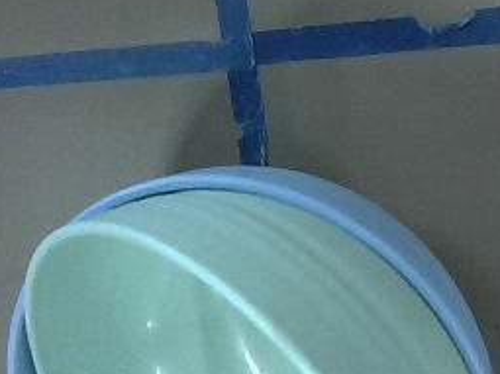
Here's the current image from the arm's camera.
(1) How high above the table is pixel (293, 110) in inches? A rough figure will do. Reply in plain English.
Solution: It's 0 inches up.
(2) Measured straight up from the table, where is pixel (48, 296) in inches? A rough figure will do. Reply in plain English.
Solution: It's 2 inches up.
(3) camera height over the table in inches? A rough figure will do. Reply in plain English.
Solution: The camera is at 10 inches.
